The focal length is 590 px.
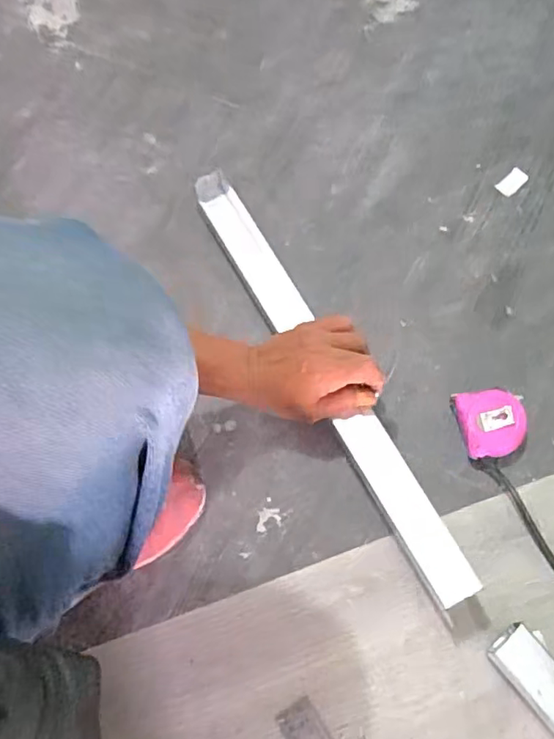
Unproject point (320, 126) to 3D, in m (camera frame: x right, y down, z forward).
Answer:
(0.066, -0.261, 0.750)

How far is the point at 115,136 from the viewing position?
0.79 meters

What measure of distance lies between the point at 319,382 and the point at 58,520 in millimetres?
330

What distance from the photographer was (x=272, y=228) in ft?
2.32

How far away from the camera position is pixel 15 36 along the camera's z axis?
0.84m

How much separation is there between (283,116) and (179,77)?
4.96 inches

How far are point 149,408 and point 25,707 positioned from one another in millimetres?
104

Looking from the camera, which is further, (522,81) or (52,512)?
(522,81)

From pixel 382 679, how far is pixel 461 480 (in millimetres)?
209

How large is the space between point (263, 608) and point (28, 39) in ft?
2.32

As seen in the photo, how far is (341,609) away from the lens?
0.54m

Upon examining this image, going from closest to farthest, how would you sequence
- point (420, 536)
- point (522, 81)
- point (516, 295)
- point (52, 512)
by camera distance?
point (52, 512) < point (420, 536) < point (516, 295) < point (522, 81)

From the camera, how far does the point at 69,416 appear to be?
0.672ft

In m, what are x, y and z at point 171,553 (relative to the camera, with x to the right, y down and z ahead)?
(-0.098, 0.196, 0.590)

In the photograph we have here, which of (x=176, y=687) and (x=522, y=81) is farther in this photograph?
(x=522, y=81)

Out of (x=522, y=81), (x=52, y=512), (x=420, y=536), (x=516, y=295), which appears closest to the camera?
(x=52, y=512)

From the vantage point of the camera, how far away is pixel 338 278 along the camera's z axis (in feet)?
2.18

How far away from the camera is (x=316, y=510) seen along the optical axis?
58.0 centimetres

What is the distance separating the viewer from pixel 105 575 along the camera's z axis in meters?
0.28

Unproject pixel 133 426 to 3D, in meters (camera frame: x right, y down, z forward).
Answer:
(-0.047, 0.026, 0.223)

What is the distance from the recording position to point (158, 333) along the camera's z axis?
0.792 feet

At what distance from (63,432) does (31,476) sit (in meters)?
0.02
